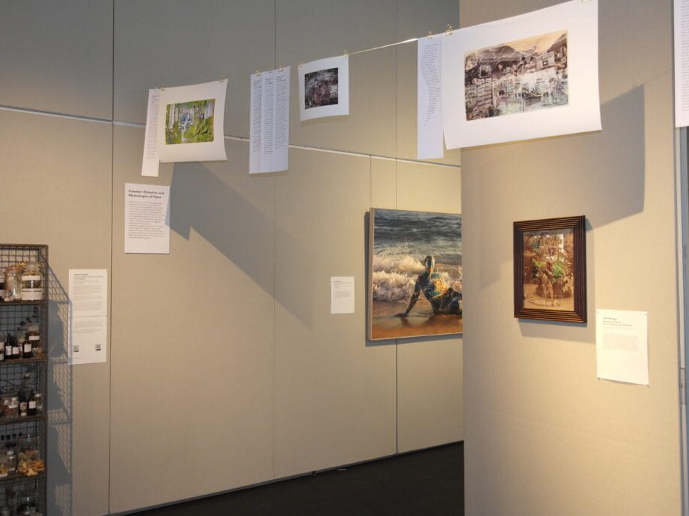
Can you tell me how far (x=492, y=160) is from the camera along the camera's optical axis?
2.97 meters

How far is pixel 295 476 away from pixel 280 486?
0.21m

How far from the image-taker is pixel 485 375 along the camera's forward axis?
2.94m

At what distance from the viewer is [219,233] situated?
15.0 ft

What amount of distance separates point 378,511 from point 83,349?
2.42 metres

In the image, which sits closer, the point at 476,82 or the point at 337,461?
the point at 476,82

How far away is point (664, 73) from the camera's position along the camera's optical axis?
2.28m

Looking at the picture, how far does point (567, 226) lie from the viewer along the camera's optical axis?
260cm

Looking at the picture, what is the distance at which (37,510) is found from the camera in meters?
3.63

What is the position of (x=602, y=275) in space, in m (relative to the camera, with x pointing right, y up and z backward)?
(1.13, -0.08, -2.48)

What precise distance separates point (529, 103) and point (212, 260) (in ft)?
9.59

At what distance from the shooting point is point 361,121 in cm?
540

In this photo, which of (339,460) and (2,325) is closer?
(2,325)

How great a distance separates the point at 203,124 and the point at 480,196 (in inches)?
67.4

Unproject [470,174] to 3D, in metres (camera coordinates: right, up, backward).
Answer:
(0.68, 0.45, -3.07)

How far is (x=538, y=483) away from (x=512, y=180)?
148cm

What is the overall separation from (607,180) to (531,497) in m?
1.53

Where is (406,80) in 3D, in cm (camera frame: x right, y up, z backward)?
(62, 178, -569)

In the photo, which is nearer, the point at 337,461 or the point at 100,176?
the point at 100,176

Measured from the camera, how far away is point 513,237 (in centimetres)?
284

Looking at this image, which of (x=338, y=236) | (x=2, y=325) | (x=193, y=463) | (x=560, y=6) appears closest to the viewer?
(x=560, y=6)

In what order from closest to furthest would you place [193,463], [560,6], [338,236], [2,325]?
[560,6] → [2,325] → [193,463] → [338,236]

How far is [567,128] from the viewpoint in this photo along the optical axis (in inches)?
88.6
